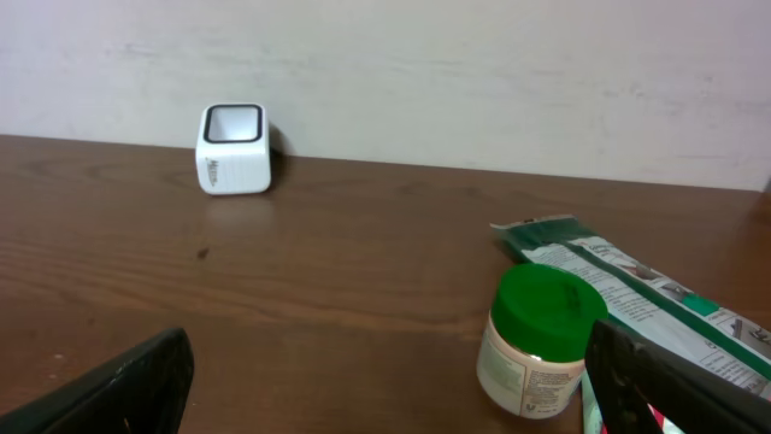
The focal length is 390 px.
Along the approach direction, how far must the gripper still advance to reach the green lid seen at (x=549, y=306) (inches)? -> 4.7 in
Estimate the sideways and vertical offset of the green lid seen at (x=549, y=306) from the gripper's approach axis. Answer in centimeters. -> Right 10.0 cm; down 7.6 cm
